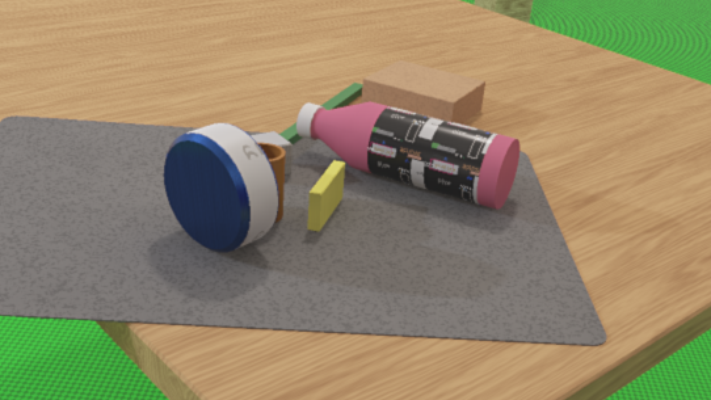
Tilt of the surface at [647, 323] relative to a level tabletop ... 0 degrees
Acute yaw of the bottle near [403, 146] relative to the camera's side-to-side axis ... 27 degrees
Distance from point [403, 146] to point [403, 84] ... 18.0 centimeters
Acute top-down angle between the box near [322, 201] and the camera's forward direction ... 14 degrees
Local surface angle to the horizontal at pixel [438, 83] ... 0 degrees
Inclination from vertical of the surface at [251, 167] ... 41 degrees
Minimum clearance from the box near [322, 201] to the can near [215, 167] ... 4.0 centimeters
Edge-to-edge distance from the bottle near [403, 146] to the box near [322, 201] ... 3.4 centimeters
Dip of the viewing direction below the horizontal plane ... 27 degrees
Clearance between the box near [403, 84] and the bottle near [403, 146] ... 9.4 centimeters
